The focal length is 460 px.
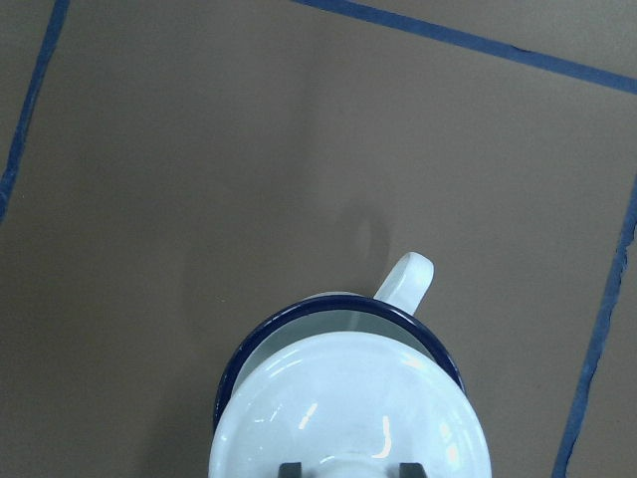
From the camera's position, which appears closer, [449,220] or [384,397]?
[384,397]

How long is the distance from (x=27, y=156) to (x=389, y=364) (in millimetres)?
283

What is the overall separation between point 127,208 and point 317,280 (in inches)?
5.26

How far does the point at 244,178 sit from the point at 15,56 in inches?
7.00

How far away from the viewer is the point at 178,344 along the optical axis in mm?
303

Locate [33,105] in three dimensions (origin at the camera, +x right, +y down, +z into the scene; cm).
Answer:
(-19.1, -9.1, 30.9)

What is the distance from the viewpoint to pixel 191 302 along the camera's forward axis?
303 millimetres

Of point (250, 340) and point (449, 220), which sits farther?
point (449, 220)

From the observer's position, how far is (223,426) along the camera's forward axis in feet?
0.517

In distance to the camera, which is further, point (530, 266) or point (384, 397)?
point (530, 266)

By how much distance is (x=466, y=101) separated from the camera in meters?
0.301

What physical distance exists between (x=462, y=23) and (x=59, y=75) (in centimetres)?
27.0

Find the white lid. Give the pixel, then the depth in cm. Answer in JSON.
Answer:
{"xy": [348, 408], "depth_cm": 15.6}

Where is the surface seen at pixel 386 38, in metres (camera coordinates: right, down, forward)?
(0.045, -0.133, 0.303)

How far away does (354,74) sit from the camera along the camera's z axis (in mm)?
303

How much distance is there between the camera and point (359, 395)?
157 millimetres

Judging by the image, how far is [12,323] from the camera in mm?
306

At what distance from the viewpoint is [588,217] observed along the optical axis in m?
0.297
